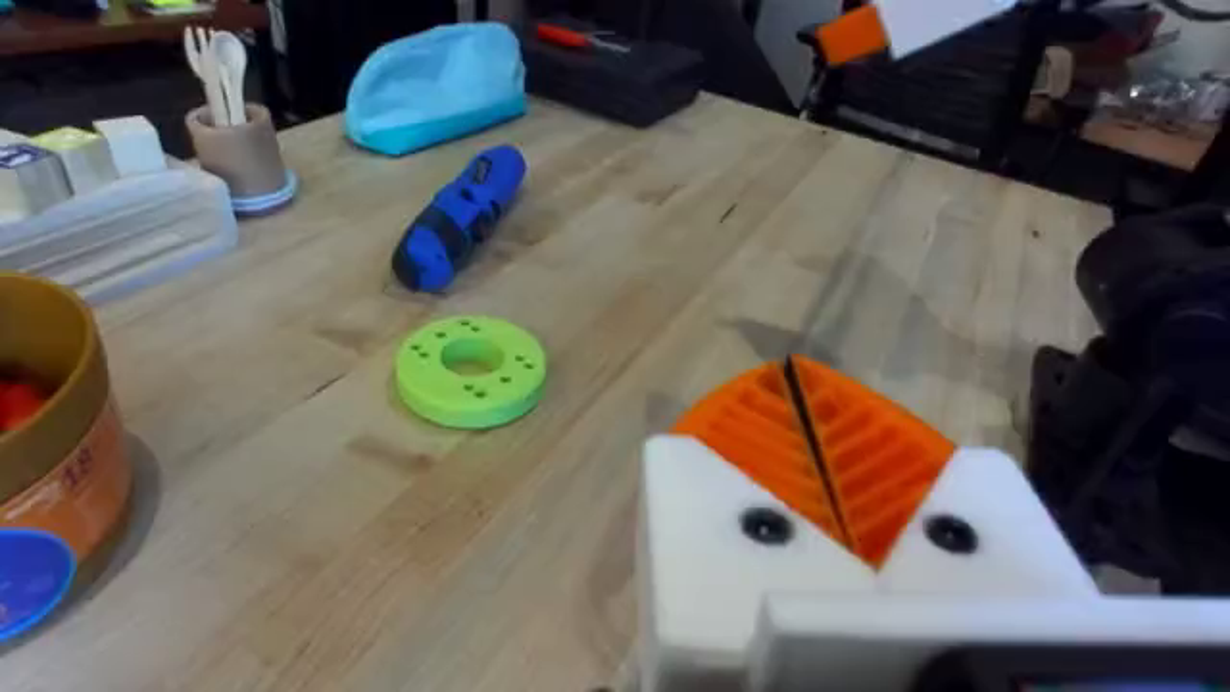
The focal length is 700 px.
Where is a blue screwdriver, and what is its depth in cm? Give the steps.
Location: (462, 212)
Edges: (435, 196), (487, 238)
Apparent span = √((487 - 435)² + (238 - 196)²) = 67 px
Physical span ≈ 5.1 cm
Distance = focal length · physical span / apparent span = 700 · 5.1 / 67 = 53.3 cm
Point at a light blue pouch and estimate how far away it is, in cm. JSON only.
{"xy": [441, 87], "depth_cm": 69.5}
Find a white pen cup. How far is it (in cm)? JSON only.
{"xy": [243, 143], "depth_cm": 52.5}
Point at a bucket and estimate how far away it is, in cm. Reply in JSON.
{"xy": [47, 452], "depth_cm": 24.6}
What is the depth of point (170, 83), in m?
2.666
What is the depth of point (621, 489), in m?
0.375
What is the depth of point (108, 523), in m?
0.291
